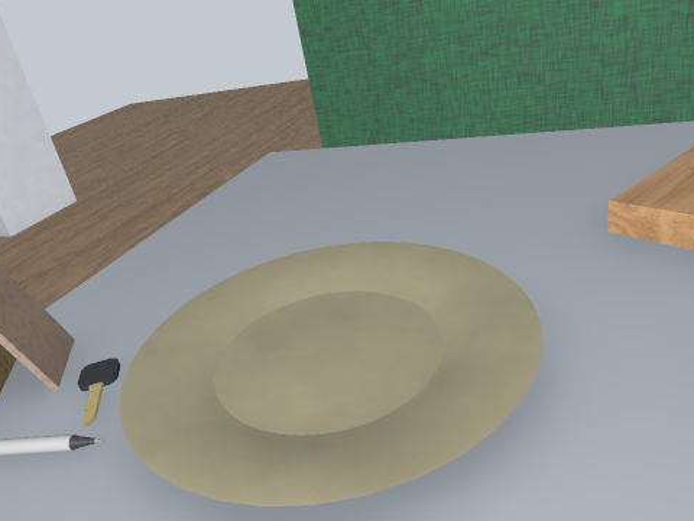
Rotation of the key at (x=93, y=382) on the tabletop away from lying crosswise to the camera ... 75°
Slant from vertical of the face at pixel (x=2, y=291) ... 19°
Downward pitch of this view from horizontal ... 26°
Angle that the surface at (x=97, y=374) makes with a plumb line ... 89°
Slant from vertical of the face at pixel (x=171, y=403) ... 81°
